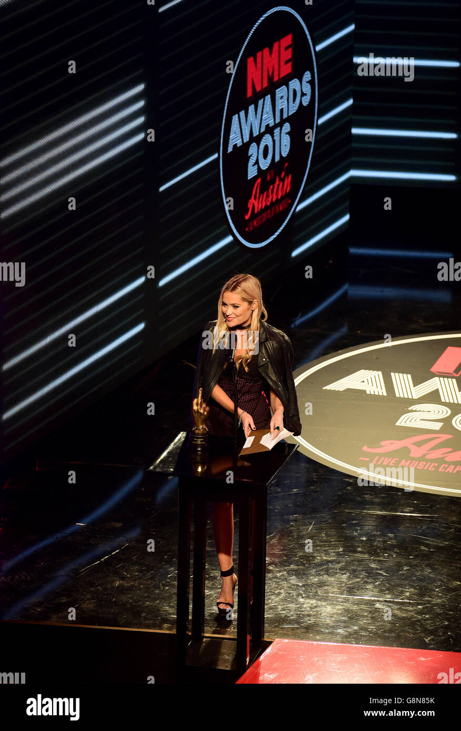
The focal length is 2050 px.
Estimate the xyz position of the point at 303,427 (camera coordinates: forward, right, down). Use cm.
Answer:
(1524, 54, 46)

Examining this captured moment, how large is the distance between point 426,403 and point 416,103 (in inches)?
444

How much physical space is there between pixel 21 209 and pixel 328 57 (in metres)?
10.4

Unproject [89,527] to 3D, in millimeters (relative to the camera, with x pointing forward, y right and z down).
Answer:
(12156, -836, 961)

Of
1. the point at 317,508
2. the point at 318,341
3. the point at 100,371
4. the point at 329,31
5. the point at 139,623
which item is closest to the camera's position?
the point at 139,623

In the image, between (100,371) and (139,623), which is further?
(100,371)

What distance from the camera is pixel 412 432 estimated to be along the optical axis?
15.0 m

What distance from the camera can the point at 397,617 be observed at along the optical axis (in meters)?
10.3

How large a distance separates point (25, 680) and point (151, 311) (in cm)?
812

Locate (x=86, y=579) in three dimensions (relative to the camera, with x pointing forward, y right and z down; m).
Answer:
(10.98, -0.77, 1.15)

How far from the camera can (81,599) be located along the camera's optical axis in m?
10.6

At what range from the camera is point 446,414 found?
51.2ft

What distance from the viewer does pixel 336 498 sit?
13.0 meters

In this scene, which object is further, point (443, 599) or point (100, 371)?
point (100, 371)

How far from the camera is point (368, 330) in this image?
19.5 meters

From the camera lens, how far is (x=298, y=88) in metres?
21.2

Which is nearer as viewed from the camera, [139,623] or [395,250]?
[139,623]

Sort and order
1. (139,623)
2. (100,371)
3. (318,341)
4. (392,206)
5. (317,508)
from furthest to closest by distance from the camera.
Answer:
(392,206) → (318,341) → (100,371) → (317,508) → (139,623)

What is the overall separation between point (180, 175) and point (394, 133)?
1000cm

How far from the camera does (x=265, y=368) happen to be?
958 cm

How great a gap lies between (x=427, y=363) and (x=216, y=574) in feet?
22.7

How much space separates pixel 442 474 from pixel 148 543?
265 cm

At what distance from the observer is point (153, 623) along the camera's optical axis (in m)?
10.1
